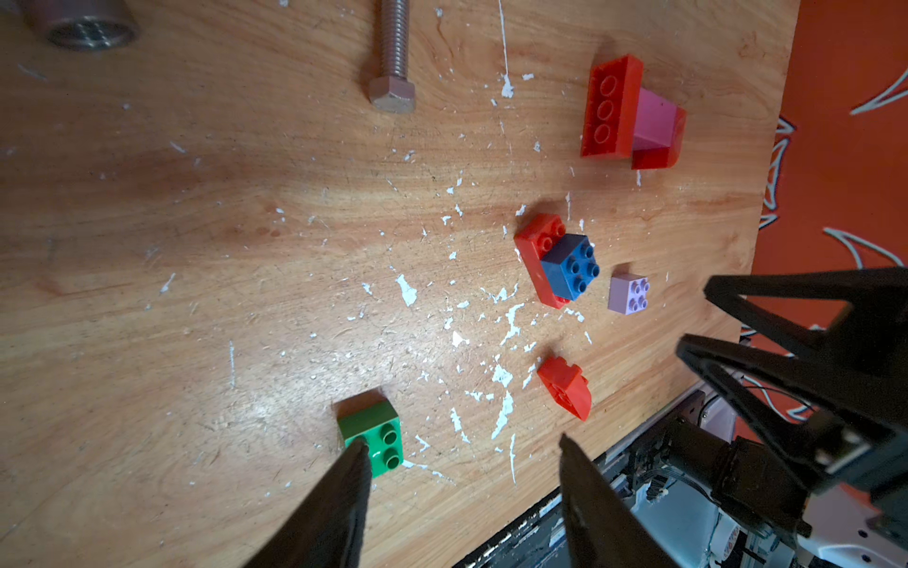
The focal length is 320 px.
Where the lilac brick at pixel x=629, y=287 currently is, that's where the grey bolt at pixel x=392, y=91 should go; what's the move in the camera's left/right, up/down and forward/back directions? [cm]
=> 19.3 cm right; 9.1 cm down; 15.3 cm forward.
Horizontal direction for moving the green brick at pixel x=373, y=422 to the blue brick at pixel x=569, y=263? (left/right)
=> Right.
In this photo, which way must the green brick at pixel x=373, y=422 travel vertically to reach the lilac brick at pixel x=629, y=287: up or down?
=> Up.
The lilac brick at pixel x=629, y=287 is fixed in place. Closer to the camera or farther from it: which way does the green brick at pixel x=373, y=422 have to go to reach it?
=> Farther.
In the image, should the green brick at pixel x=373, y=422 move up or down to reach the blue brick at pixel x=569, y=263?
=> Up.
